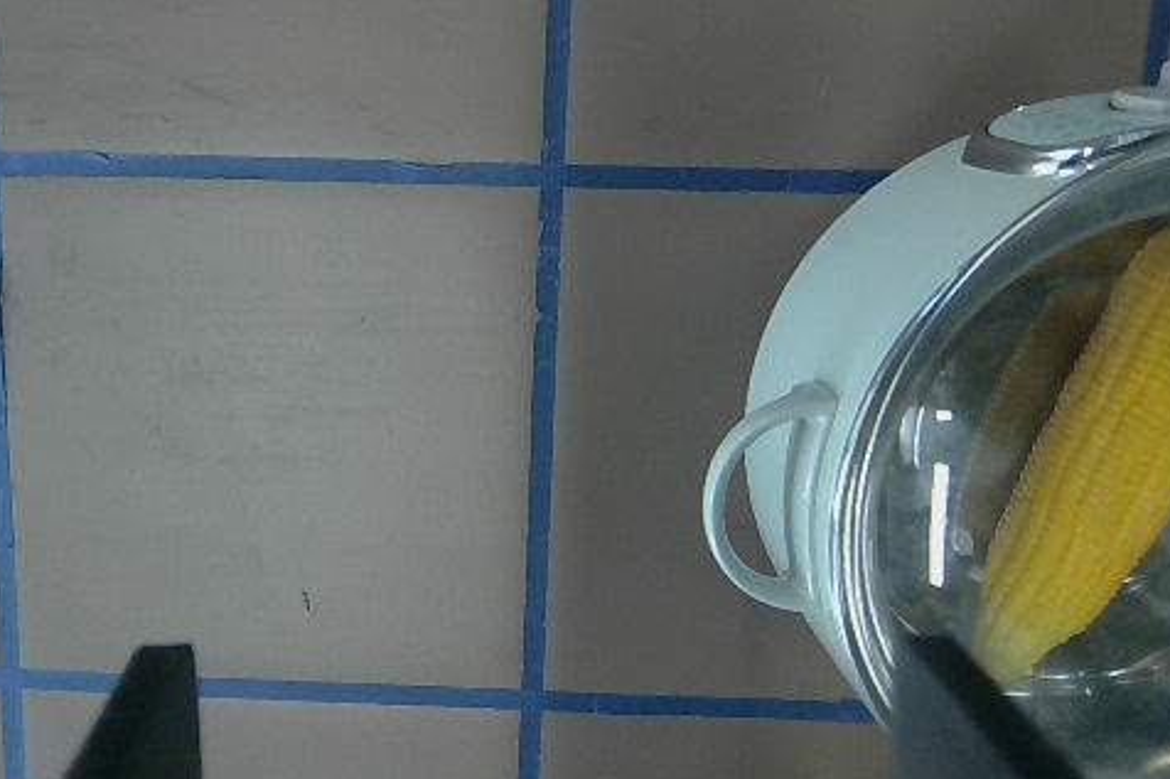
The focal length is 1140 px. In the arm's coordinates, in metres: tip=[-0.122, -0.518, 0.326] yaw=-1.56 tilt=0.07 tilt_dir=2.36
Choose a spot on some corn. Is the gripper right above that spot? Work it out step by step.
Corn: at (1136, 423)
Going straight down, the gripper lands at: (516, 273)
Gap right in the picture: about 0.210 m
Gap up in the picture: about -0.036 m
Picture right, in the arm's axes = (cos(yaw), sin(yaw)) = (cos(-1.56), sin(-1.56)) = (0.011, -1.000)
Picture up, in the arm's axes = (-sin(yaw), cos(yaw)) = (1.000, 0.011)
Move = gap right * picture right + gap up * picture up = 0.210 * (0.011, -1.000) + (-0.036) * (1.000, 0.011) = (-0.034, -0.210) m
New position = tip + move = (-0.122, -0.518) + (-0.034, -0.210) = (-0.156, -0.728) m
Length of the move = sqrt((-0.034)^2 + (-0.210)^2) = 0.213 m
Lined up (within 0.02 m)? 0.213 >= 0.02, so no
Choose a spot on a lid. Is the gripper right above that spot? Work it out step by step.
Lid: at (1033, 487)
Going straight down, the gripper lands at: (516, 273)
Gap right in the picture: about 0.186 m
Gap up in the picture: about -0.066 m
Picture right, in the arm's axes = (cos(yaw), sin(yaw)) = (cos(-1.56), sin(-1.56)) = (0.011, -1.000)
Picture up, in the arm's axes = (-sin(yaw), cos(yaw)) = (1.000, 0.011)
Move = gap right * picture right + gap up * picture up = 0.186 * (0.011, -1.000) + (-0.066) * (1.000, 0.011) = (-0.064, -0.187) m
New position = tip + move = (-0.122, -0.518) + (-0.064, -0.187) = (-0.186, -0.705) m
Length of the move = sqrt((-0.064)^2 + (-0.187)^2) = 0.198 m
Lined up (within 0.02 m)? 0.198 >= 0.02, so no
